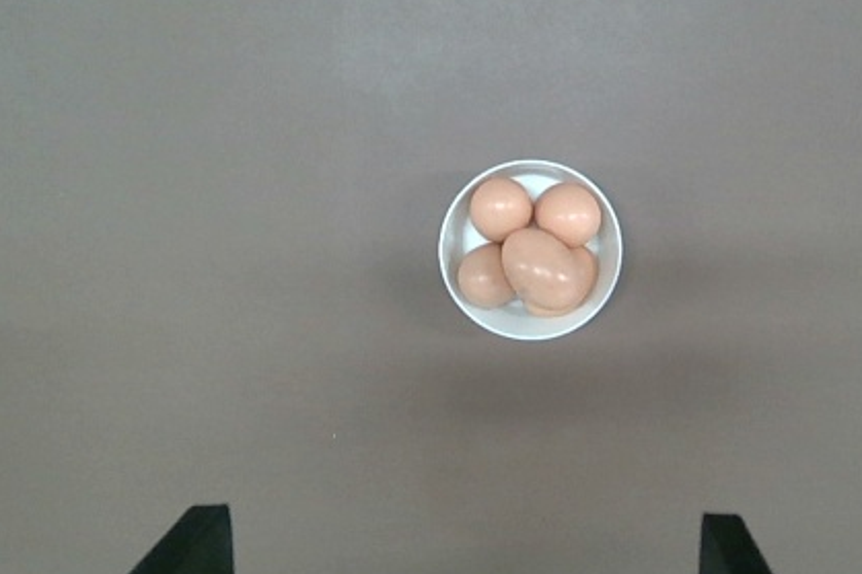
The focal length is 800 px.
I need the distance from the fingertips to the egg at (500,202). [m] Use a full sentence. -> The gap from the gripper tips to the egg at (500,202) is around 0.35 meters.
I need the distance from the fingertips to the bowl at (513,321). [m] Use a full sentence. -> The gap from the gripper tips to the bowl is around 0.37 meters.
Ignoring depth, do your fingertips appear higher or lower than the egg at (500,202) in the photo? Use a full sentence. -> The fingertips are lower in the photo.
